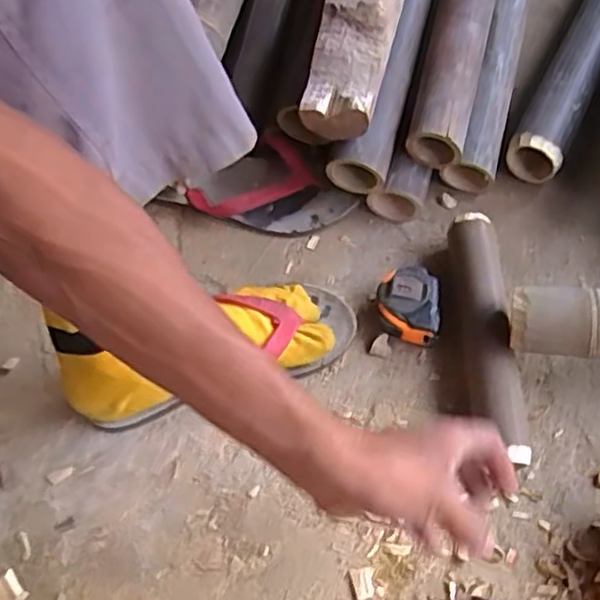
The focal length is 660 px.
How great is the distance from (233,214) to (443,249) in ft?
0.697

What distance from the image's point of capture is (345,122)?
58.9 centimetres

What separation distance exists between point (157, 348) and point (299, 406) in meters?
0.073

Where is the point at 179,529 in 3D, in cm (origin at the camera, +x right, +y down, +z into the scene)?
(-8.9, 18.3, 55.7)

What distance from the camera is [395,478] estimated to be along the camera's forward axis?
340 millimetres

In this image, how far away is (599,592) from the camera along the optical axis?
1.513 feet

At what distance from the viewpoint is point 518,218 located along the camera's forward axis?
655 millimetres

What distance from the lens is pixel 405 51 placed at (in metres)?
0.664

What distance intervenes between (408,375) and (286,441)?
26.7cm

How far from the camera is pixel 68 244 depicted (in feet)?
1.076

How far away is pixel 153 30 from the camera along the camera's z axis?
0.404 metres

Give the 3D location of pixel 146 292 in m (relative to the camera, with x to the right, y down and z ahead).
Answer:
(-0.067, -0.004, 0.334)

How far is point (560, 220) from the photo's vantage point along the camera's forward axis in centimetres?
64.2

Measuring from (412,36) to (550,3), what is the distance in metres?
0.272

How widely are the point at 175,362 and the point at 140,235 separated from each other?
0.063 meters

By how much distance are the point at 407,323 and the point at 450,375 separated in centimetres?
6.0

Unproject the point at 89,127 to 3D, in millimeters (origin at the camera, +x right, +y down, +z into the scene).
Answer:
(-108, -94, 394)

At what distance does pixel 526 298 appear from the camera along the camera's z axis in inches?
20.29
